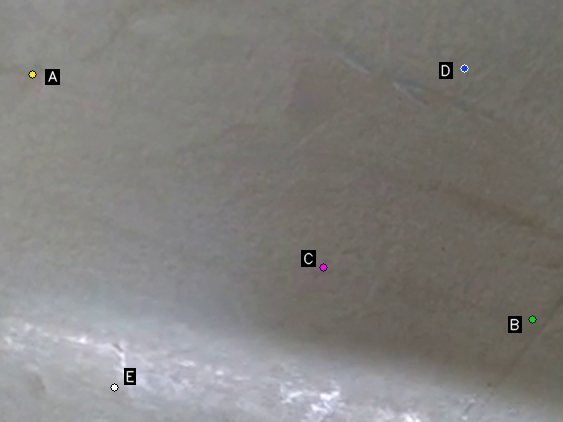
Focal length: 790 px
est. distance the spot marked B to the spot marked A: 0.089 m
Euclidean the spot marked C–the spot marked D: 0.037 m
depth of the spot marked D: 0.115 m
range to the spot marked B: 0.120 m
